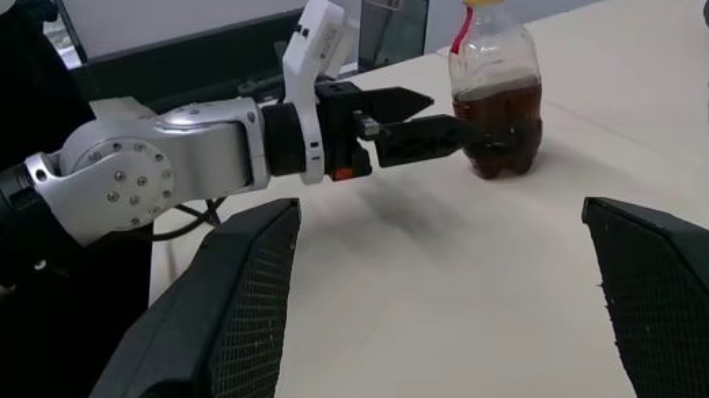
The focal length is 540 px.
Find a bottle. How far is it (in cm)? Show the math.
Location: (493, 56)
Opposite edges: (451, 82), (538, 70)
Size in the image = sqrt((538 - 451)^2 + (82 - 70)^2) = 88 px
Real size: about 6.2 cm
Distance = focal length * real size / size in the image = 540 * 6.2 / 88 = 38.0 cm
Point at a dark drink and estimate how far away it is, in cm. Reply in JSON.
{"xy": [501, 110], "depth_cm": 39.0}
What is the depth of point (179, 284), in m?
0.069
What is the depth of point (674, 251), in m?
0.072
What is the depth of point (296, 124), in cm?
33.7
